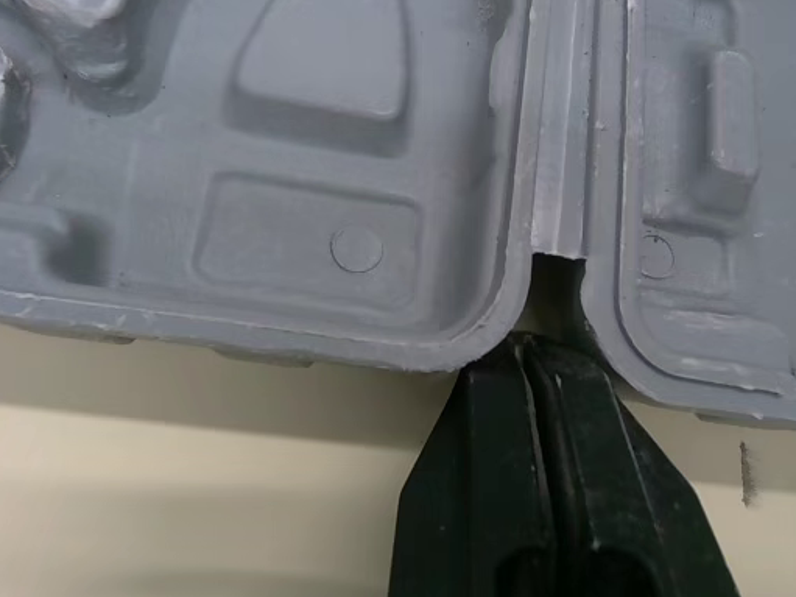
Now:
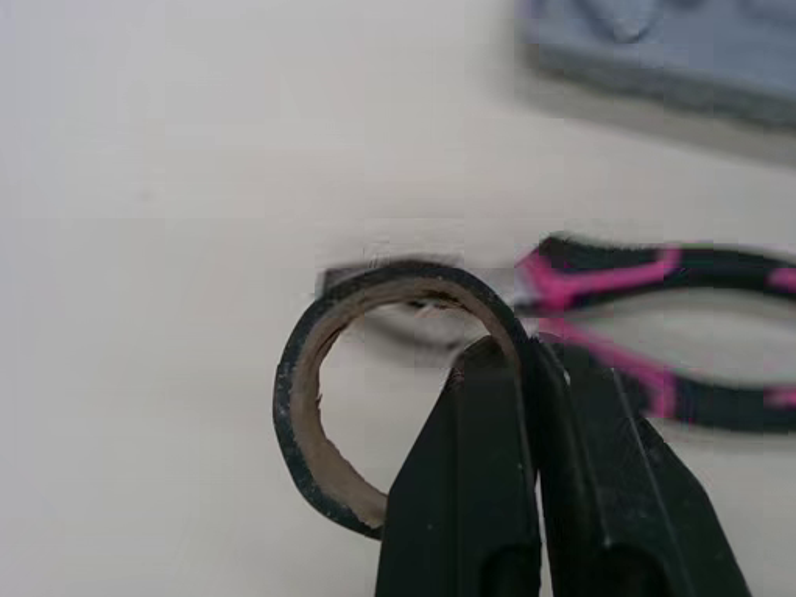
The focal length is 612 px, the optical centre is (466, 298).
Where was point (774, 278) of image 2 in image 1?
out of view
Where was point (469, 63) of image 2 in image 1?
out of view
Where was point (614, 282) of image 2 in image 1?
out of view
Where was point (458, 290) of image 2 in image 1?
moved
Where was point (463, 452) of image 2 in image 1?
on the gripper
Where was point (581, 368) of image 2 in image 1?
on the gripper
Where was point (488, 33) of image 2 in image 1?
out of view
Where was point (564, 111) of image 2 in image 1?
out of view
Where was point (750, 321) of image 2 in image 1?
out of view
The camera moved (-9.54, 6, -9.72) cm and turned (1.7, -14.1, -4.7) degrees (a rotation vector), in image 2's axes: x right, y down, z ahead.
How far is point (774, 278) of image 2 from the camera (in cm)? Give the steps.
Same point in image 1: out of view, so can't triangulate
Depth ≈ 16.7 cm
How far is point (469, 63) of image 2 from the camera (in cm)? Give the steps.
Same point in image 1: out of view, so can't triangulate
Depth ≈ 20.9 cm
